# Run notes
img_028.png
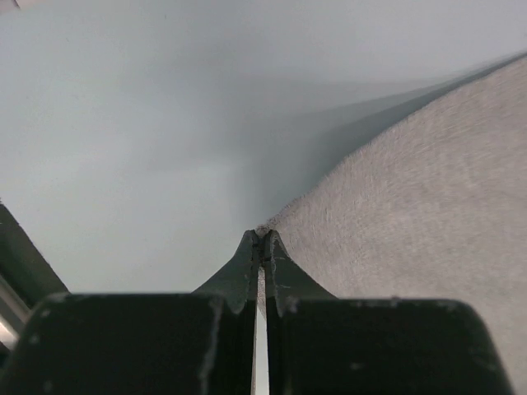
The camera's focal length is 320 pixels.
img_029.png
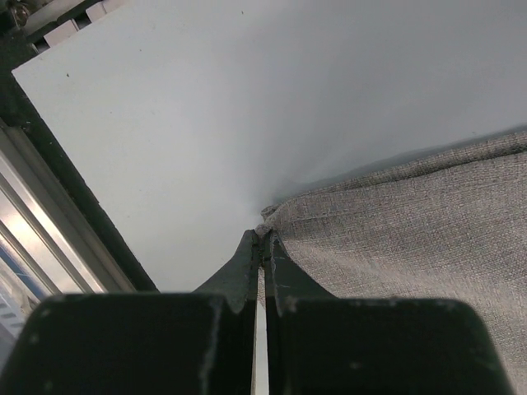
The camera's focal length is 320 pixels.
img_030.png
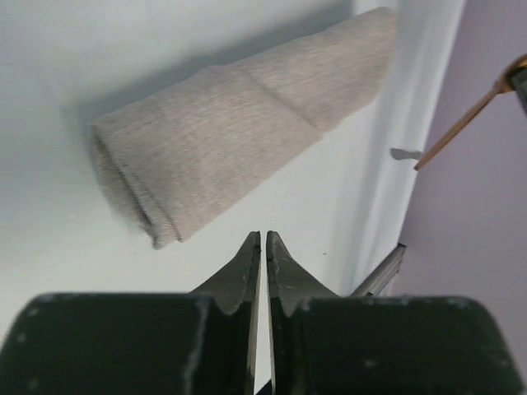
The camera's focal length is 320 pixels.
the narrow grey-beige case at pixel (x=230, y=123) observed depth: 17.5 centimetres.
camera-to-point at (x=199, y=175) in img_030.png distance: 17.1 centimetres.
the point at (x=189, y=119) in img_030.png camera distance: 15.5 centimetres.
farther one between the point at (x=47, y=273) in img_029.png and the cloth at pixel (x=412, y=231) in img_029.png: The point at (x=47, y=273) in img_029.png.
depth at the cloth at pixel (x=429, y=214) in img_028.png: 19.5 centimetres.
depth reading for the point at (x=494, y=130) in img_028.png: 18.5 centimetres.
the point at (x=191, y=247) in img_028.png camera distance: 20.7 centimetres.
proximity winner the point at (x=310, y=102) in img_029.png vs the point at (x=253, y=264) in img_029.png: The point at (x=253, y=264) in img_029.png.
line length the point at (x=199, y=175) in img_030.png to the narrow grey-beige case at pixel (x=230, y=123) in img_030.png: 3.3 centimetres.
